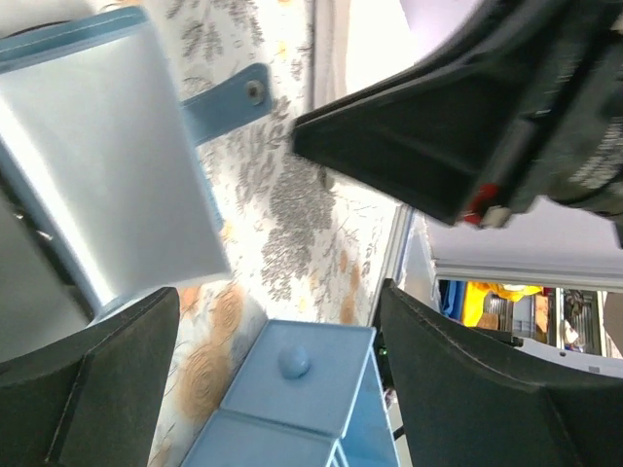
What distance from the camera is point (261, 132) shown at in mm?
282

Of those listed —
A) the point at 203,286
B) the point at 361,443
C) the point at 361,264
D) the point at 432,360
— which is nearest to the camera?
the point at 432,360

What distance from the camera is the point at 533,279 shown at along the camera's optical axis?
784mm

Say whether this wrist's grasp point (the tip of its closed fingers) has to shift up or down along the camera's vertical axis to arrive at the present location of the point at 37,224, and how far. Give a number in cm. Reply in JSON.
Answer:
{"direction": "up", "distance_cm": 2.3}

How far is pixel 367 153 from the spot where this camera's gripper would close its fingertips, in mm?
75

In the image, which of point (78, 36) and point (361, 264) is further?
point (361, 264)

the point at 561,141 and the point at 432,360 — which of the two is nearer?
the point at 432,360

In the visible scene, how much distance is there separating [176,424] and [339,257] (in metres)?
0.232

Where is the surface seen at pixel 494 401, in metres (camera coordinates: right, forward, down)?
(0.031, 0.071, 0.028)

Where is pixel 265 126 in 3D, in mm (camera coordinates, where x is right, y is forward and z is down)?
(-32, 287, -73)

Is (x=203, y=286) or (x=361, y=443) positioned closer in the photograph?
(x=203, y=286)

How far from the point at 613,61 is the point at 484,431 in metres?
0.147

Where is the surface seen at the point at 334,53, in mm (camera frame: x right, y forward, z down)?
(18, 338, -145)

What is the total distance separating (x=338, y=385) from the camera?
0.773ft

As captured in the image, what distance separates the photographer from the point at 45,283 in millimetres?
137

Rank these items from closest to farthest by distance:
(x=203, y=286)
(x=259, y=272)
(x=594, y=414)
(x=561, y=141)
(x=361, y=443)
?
(x=594, y=414)
(x=561, y=141)
(x=203, y=286)
(x=259, y=272)
(x=361, y=443)

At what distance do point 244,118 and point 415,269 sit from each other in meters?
0.563

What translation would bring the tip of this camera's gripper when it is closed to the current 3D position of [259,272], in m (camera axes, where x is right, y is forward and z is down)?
(-0.025, 0.136, 0.007)

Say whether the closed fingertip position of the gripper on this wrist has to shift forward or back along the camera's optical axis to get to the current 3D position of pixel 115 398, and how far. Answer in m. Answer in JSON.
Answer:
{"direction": "back", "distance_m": 0.058}

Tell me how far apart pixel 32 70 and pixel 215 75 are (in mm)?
119

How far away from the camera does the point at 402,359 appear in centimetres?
12.4

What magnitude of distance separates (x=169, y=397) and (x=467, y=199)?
0.173 m

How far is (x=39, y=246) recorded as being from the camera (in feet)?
0.444

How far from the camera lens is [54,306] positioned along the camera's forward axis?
0.462 feet

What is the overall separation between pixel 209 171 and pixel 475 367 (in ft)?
0.622

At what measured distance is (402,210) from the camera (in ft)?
2.026

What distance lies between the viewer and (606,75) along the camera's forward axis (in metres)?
0.157
